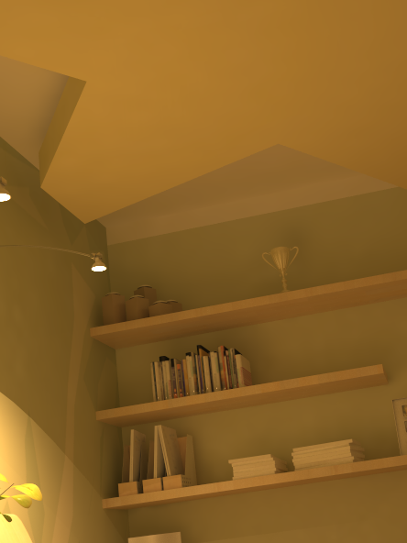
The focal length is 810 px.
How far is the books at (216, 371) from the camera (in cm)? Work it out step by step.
Edge pixels: (213, 351), (217, 390)
Physical size ≈ 18.7 cm
Size in the image = √((217 - 213)² + (390 - 351)²) = 39 px
Depth = focal length · physical size / size in the image = 810 · 18.7 / 39 = 388.4 cm
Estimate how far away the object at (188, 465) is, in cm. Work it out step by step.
Edge pixels: (179, 437), (179, 487)
Physical size ≈ 23.1 cm
Size in the image = 487 - 437 = 50 px
Depth = focal length · physical size / size in the image = 810 · 23.1 / 50 = 374.2 cm
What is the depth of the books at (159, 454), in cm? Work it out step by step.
Edge pixels: (159, 425), (159, 478)
Physical size ≈ 24.4 cm
Size in the image = 478 - 425 = 53 px
Depth = focal length · physical size / size in the image = 810 · 24.4 / 53 = 372.9 cm
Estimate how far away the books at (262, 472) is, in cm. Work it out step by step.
Edge pixels: (233, 475), (286, 470)
Physical size ≈ 24.5 cm
Size in the image = √((286 - 233)² + (475 - 470)²) = 53 px
Depth = focal length · physical size / size in the image = 810 · 24.5 / 53 = 374.4 cm
